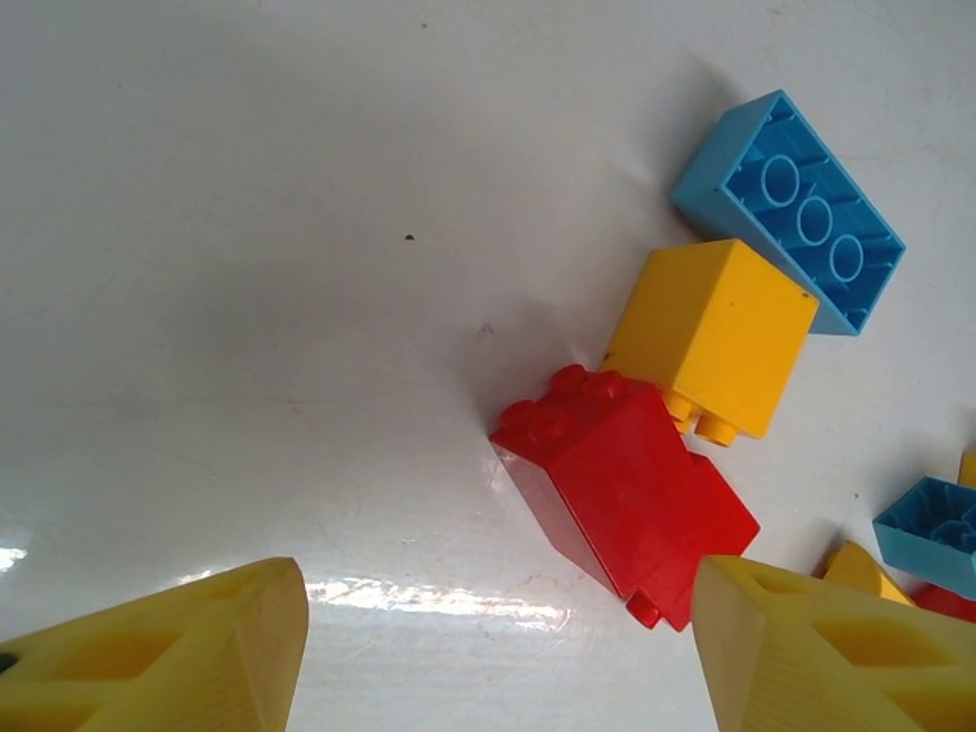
Measured from the gripper's fingertips, the closer of the yellow lego at x=714, y=336 and the red lego at x=626, y=488 is the red lego.
Since the red lego at x=626, y=488 won't move, the blue lego at x=793, y=206 must go to the left in the image to meet it.
The way the blue lego at x=793, y=206 must go, vertically in the frame, to land at the red lego at x=626, y=488 is down.
